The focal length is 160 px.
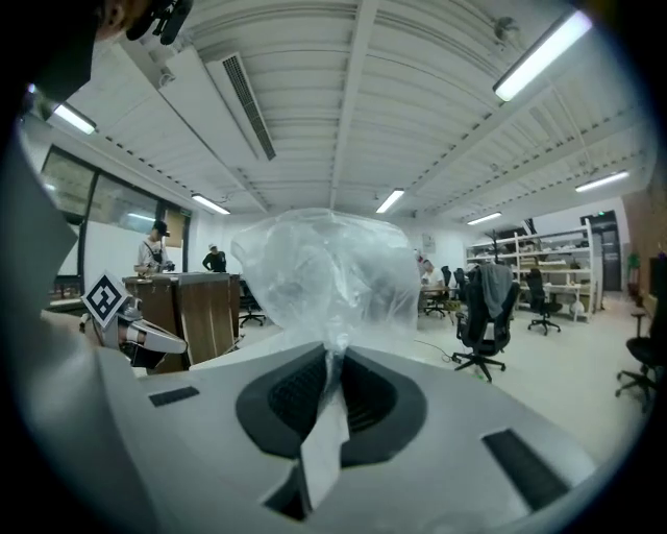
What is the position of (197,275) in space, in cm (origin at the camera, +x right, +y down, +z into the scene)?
(-125.3, 10.5, 114.8)

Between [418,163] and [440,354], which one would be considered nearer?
[440,354]

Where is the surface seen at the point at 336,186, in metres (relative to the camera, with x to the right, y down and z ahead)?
(0.001, -1.473, 2.778)

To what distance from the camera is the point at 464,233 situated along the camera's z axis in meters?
4.13

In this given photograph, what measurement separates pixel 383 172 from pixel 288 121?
5.867ft

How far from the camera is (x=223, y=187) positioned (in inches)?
108.43

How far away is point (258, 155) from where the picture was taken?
5.621 ft

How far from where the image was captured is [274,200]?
371.0cm

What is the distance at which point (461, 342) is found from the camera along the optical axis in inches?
71.61

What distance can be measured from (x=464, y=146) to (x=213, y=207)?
464.6 centimetres

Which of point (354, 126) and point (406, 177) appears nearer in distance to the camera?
point (354, 126)

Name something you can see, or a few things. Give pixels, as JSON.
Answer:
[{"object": "film", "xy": [329, 269]}]

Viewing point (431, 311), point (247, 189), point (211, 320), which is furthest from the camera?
point (431, 311)

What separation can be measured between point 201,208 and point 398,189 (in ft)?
15.49

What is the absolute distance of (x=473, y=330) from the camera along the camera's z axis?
1089mm

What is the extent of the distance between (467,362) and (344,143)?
2.84 metres

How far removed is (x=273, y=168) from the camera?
2.39 meters

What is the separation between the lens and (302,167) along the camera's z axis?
2428 mm
